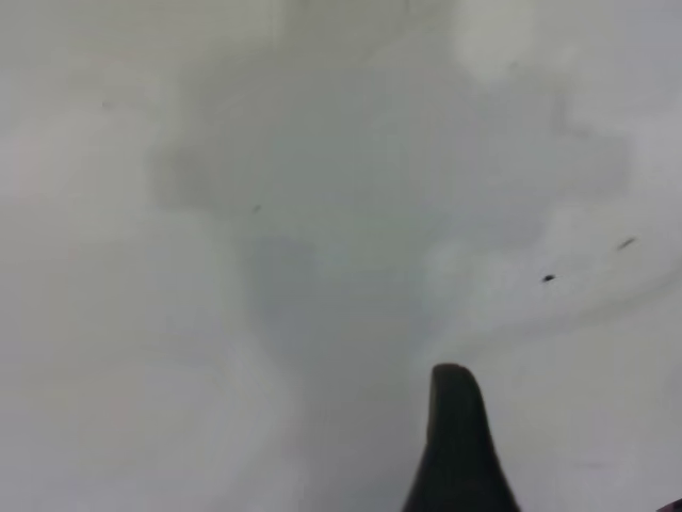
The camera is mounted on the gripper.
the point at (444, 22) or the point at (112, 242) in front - the point at (444, 22)
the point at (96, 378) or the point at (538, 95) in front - the point at (538, 95)
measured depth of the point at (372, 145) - 0.21 m
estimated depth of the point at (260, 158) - 0.21 m
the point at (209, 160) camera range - 0.21 m
